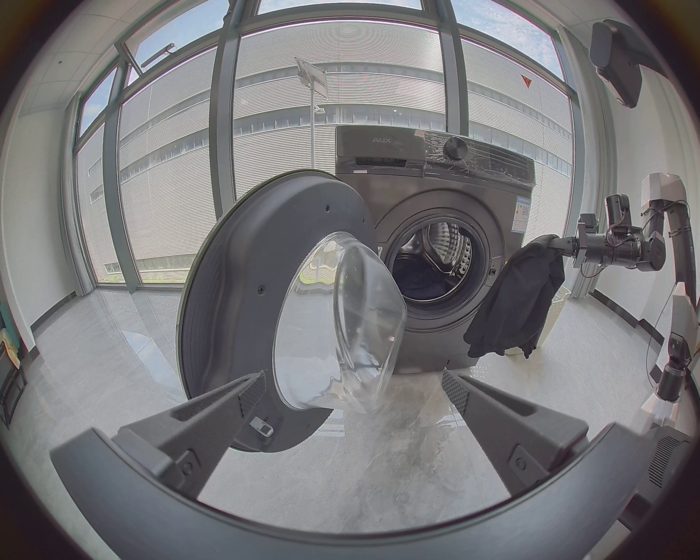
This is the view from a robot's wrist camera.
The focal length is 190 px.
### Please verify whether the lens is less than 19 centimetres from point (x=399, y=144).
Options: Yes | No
No

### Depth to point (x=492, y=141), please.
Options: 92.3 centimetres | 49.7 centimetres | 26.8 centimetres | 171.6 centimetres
92.3 centimetres

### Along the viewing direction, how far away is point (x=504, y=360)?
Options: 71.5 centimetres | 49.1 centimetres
71.5 centimetres

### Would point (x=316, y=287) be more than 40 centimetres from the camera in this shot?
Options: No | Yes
No

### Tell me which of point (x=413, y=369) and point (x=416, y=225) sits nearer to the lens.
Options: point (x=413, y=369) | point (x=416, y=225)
point (x=416, y=225)

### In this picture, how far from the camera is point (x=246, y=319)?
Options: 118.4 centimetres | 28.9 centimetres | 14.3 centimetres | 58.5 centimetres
14.3 centimetres

